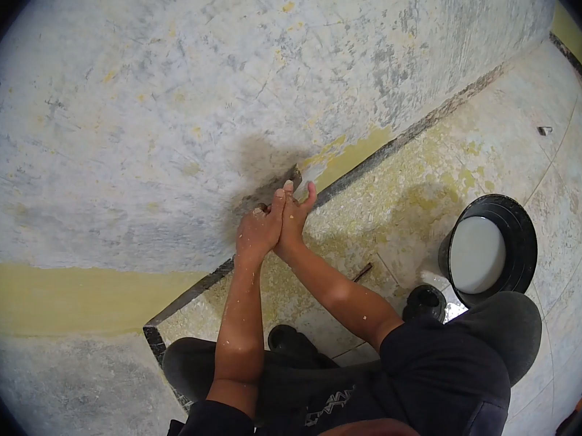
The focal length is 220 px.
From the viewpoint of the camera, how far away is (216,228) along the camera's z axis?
0.467 metres

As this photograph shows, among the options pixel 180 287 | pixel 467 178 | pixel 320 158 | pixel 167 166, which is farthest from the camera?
pixel 180 287

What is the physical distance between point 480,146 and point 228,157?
743mm

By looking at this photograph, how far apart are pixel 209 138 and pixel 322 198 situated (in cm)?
41.6

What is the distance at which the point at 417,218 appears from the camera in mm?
565

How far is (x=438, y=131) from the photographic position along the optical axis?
562mm

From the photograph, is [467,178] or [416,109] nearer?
[416,109]

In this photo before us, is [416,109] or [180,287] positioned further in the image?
[180,287]

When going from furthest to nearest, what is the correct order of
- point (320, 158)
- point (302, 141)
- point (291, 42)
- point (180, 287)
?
point (180, 287)
point (320, 158)
point (302, 141)
point (291, 42)

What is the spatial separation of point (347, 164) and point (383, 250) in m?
0.263

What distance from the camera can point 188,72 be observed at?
6.68 inches

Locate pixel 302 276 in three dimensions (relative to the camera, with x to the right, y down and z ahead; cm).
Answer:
(2.0, 10.3, 38.2)

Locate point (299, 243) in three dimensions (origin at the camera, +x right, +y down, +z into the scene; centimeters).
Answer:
(1.5, 4.3, 38.2)

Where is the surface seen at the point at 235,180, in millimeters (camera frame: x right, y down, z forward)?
(-94, -62, 363)

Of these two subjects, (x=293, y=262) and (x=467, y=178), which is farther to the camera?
(x=467, y=178)

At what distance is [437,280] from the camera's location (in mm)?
513

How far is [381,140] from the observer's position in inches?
20.01

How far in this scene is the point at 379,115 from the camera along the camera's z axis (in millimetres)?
402

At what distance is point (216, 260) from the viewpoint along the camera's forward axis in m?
0.627

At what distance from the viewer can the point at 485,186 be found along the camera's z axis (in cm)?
47.9

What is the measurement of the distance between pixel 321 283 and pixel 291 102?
0.944ft

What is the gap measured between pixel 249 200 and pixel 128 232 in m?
0.245

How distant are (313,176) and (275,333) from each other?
1.642 feet
